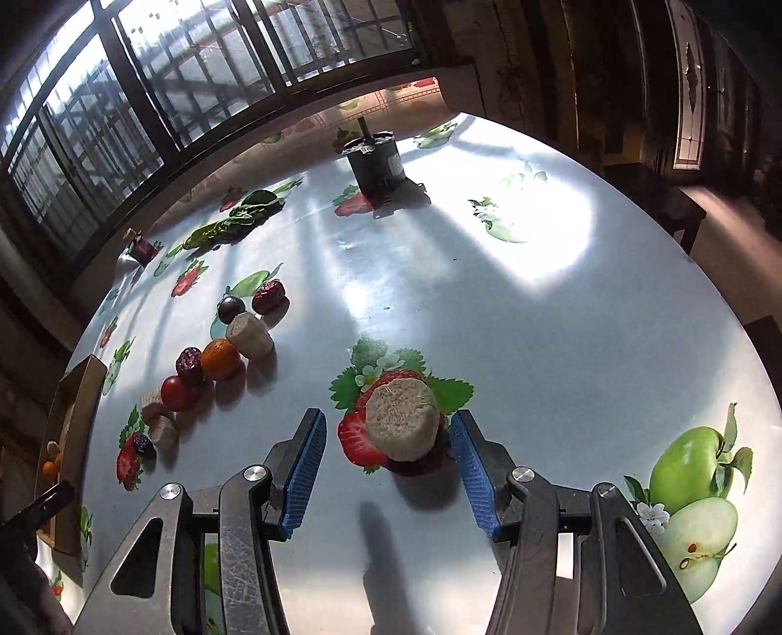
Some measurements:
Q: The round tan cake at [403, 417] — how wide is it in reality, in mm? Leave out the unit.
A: 31
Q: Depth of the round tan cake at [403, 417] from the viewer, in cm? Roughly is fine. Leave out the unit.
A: 12
